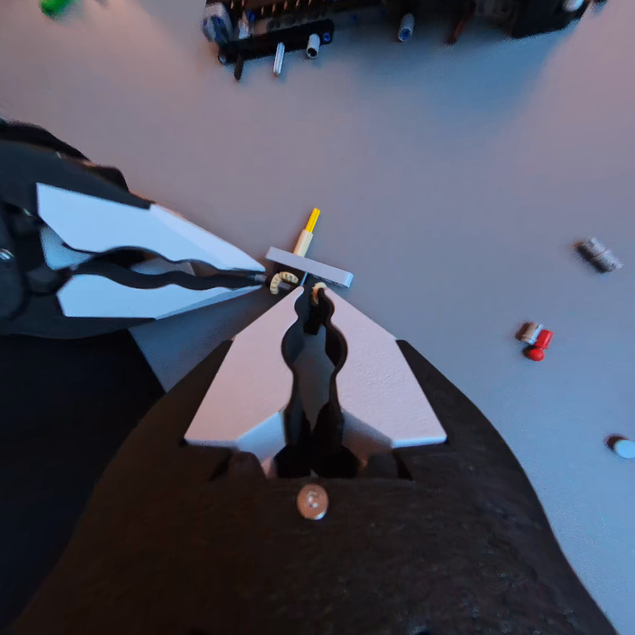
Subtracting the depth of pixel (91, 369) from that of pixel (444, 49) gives -6 centimetres.
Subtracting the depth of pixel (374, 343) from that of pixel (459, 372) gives 4 centimetres.
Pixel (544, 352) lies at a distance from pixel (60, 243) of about 24 centimetres.
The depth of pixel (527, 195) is 13 centimetres.
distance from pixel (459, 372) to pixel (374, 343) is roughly 7 centimetres
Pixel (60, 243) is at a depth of 14 centimetres.
